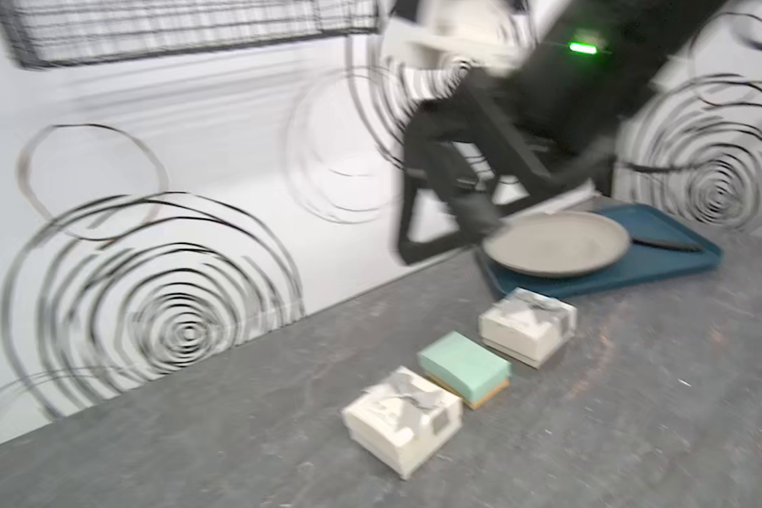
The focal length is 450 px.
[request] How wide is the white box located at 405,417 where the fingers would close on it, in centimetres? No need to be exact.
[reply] It's about 8 centimetres across.
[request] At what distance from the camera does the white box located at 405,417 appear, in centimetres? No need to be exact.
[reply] The white box located at 405,417 sits about 38 centimetres away.
